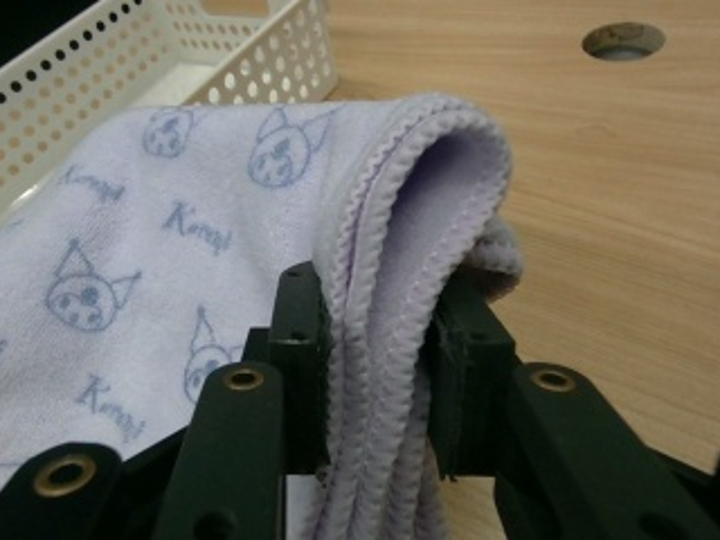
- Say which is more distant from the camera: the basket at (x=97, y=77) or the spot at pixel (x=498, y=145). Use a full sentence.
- Of the basket at (x=97, y=77) and the spot at pixel (x=498, y=145), the more distant from the viewpoint is the basket at (x=97, y=77).
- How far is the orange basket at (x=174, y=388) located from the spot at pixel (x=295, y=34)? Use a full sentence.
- I can't tell, because I don't see any orange basket.
